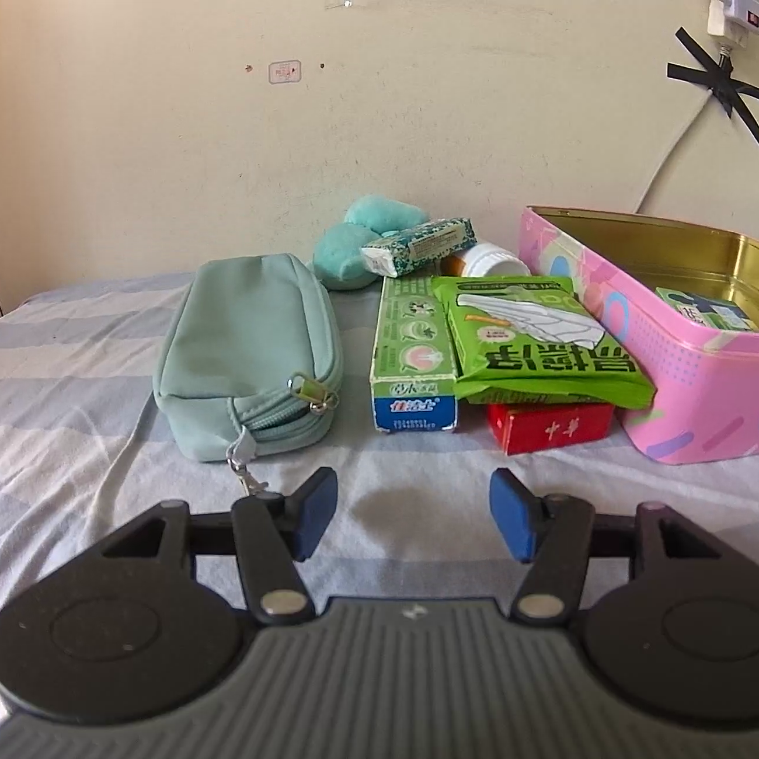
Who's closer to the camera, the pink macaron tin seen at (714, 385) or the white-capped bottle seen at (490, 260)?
The pink macaron tin is closer to the camera.

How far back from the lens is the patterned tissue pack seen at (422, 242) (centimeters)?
30.2 centimeters or so.

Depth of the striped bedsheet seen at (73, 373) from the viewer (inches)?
10.3 inches, roughly.

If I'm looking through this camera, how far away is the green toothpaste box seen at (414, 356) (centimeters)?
The camera is 21.1 centimeters from the green toothpaste box seen at (414, 356).

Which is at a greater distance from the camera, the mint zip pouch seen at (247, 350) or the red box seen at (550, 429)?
The mint zip pouch is the farther one.

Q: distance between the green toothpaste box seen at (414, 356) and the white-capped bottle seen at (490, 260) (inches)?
Just about 5.1 inches.

